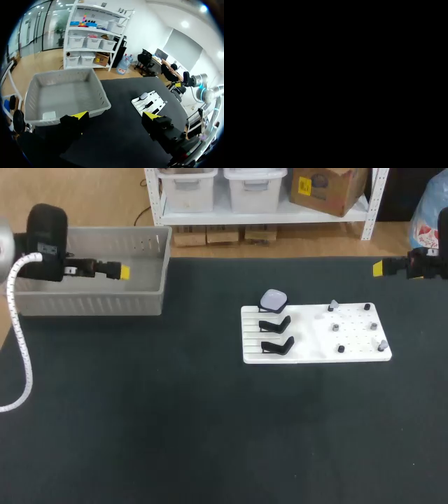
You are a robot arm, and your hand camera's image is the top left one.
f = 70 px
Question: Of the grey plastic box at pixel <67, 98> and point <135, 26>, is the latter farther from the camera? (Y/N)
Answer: Y

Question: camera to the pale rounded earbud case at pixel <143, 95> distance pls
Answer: 0.402 m from the camera.

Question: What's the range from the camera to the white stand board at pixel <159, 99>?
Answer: Its depth is about 0.500 m.

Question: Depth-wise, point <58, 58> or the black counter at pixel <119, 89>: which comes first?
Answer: The black counter at pixel <119, 89> is nearer the lens.

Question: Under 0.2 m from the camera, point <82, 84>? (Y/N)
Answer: N

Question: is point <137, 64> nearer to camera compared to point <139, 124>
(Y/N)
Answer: N

